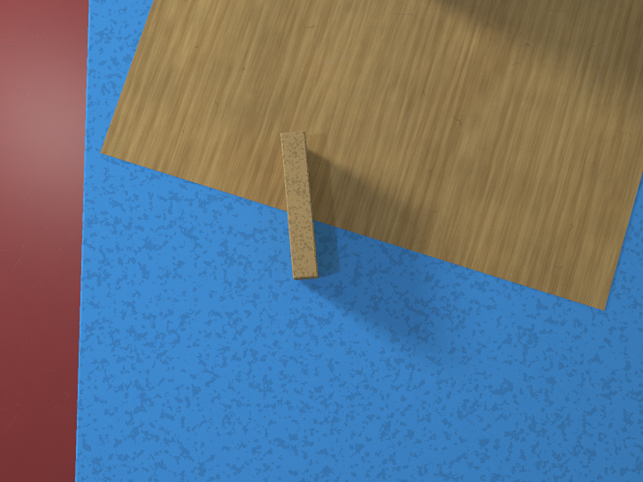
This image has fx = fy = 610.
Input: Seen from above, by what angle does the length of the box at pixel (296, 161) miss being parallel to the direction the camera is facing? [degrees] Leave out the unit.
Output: 2
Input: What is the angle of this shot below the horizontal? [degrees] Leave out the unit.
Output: 85
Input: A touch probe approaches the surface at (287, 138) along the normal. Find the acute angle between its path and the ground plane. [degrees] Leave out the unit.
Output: 89
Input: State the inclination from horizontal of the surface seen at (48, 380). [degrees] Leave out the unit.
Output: 0
